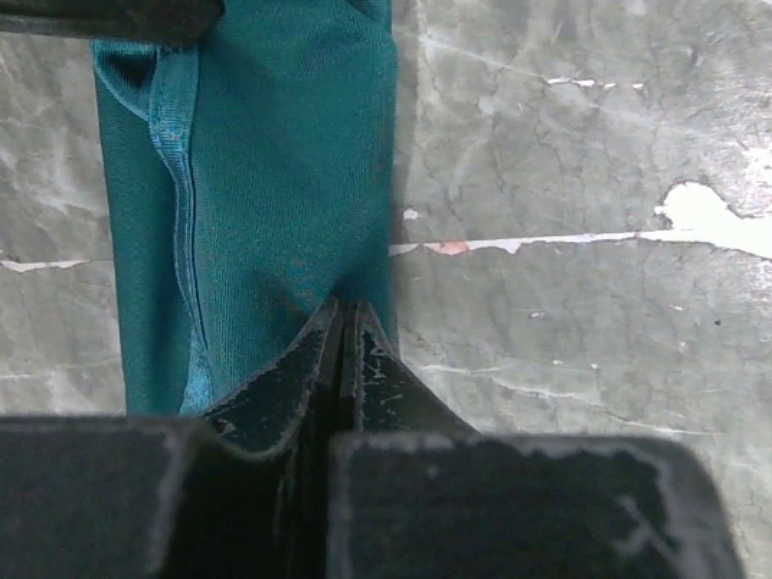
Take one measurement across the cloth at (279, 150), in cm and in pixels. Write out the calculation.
Physical size ~ 7.4 cm
Edges: (102, 150), (392, 150)
Size in pixels = 392 - 102 = 290 px
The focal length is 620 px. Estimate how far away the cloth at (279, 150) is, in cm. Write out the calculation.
Distance from the camera = focal length * physical size / size in pixels = 620 * 7.4 / 290 = 15.8 cm
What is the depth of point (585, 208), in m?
0.14
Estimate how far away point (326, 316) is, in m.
0.13
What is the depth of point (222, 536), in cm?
4.0
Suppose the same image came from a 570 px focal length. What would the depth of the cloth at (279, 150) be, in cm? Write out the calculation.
Distance from the camera = focal length * physical size / size in pixels = 570 * 7.4 / 290 = 14.5 cm
